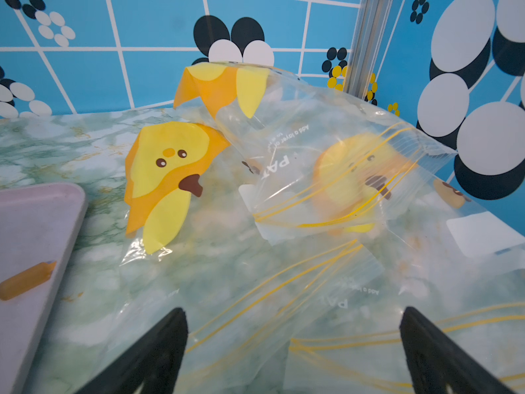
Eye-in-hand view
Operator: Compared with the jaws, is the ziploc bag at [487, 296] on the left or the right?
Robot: right
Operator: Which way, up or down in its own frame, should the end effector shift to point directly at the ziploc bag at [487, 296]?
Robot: down
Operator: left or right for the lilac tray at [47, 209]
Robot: left
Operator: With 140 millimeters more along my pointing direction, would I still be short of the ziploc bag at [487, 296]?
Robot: no
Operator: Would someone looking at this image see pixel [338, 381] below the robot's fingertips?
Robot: yes
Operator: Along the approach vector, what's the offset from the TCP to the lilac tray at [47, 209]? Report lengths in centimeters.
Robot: 11.0 centimeters
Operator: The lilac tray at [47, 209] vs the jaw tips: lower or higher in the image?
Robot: higher
